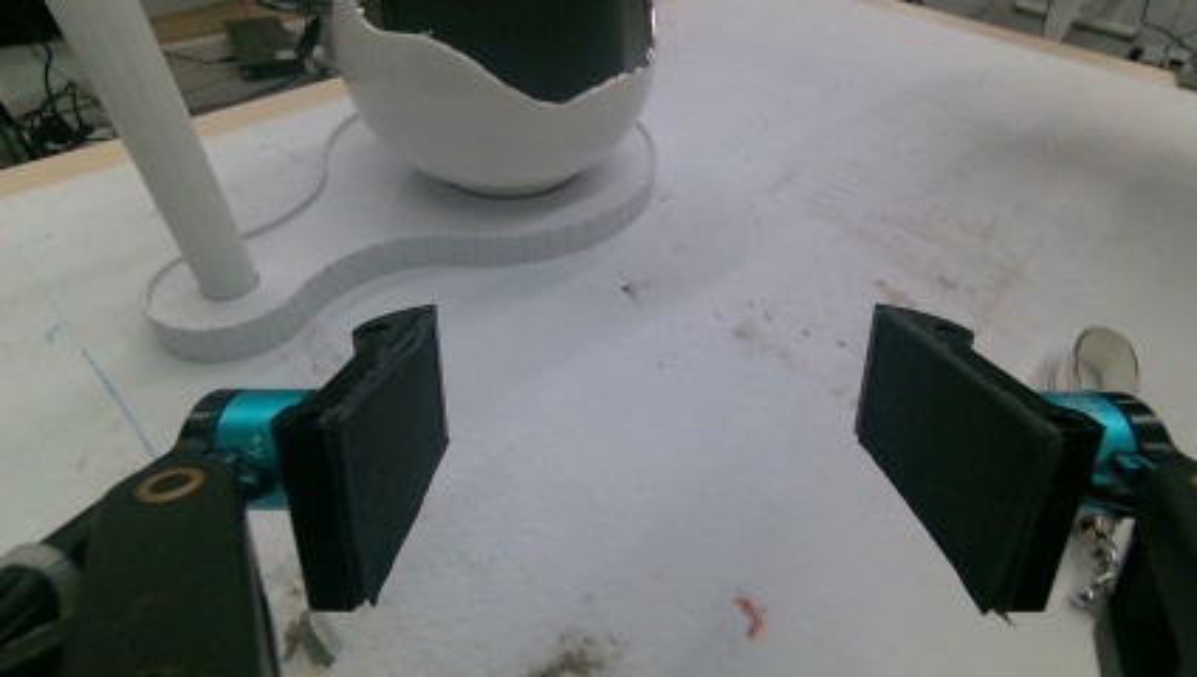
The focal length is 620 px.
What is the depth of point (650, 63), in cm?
26.3
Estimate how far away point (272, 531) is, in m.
0.180
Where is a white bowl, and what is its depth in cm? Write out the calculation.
Pixel: (503, 145)
Edge pixels: (349, 83), (621, 137)
Size in the image = sqrt((621 - 349)^2 + (137 - 83)^2) = 277 px
Physical size: about 11.2 cm
Distance from the camera = focal length * physical size / size in the image = 620 * 11.2 / 277 = 25.1 cm
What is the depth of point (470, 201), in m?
0.282
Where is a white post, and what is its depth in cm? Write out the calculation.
Pixel: (151, 100)
Edge pixels: (134, 154), (191, 123)
Size in the image = sqrt((191 - 134)^2 + (154 - 123)^2) = 65 px
Physical size: about 1.9 cm
Distance from the camera = focal length * physical size / size in the image = 620 * 1.9 / 65 = 18.1 cm
